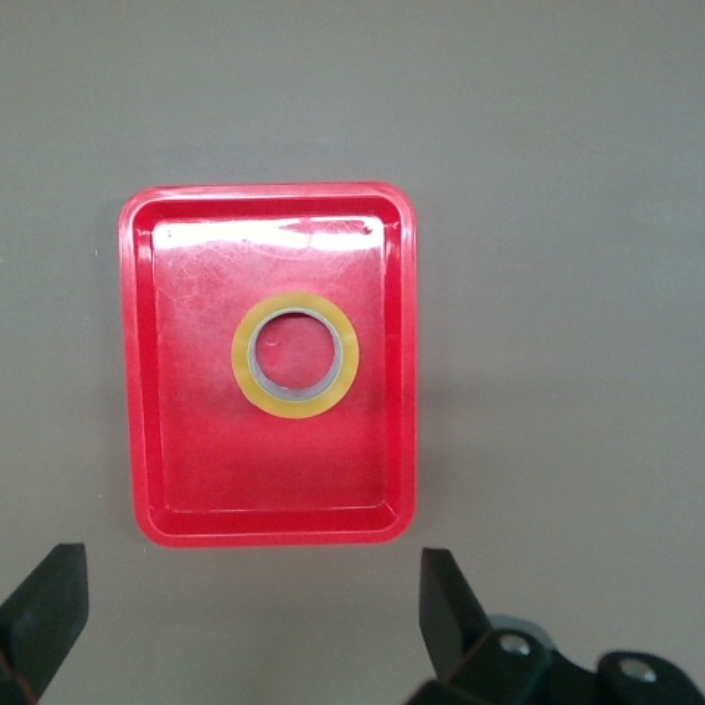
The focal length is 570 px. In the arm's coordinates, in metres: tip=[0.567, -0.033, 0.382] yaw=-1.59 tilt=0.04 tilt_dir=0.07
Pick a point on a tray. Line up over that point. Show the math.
Tray: at (157, 501)
Going straight down, the gripper lands at: (282, 390)
Error right in the picture ~ -0.121 m
Error up in the picture ~ -0.109 m
Picture right, in the arm's axes = (cos(yaw), sin(yaw)) = (cos(-1.59), sin(-1.59)) = (-0.019, -1.000)
Picture up, in the arm's axes = (-sin(yaw), cos(yaw)) = (1.000, -0.019)
Move = error right * picture right + error up * picture up = -0.121 * (-0.019, -1.000) + (-0.109) * (1.000, -0.019) = (-0.107, 0.123) m
Target = tip + move = (0.567, -0.033) + (-0.107, 0.123) = (0.460, 0.090) m
Distance to move = sqrt((-0.107)**2 + 0.123**2) = 0.163 m
Lined up already (within 0.02 m)? 0.163 >= 0.02, so no
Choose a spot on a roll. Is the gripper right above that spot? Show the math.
Roll: at (295, 357)
Going straight down, the gripper lands at: (282, 390)
Error right in the picture ~ 0.013 m
Error up in the picture ~ 0.026 m
Picture right, in the arm's axes = (cos(yaw), sin(yaw)) = (cos(-1.59), sin(-1.59)) = (-0.019, -1.000)
Picture up, in the arm's axes = (-sin(yaw), cos(yaw)) = (1.000, -0.019)
Move = error right * picture right + error up * picture up = 0.013 * (-0.019, -1.000) + 0.026 * (1.000, -0.019) = (0.026, -0.013) m
Target = tip + move = (0.567, -0.033) + (0.026, -0.013) = (0.593, -0.046) m
Distance to move = sqrt(0.026**2 + (-0.013)**2) = 0.029 m
Lined up (within 0.02 m)? 0.029 >= 0.02, so no
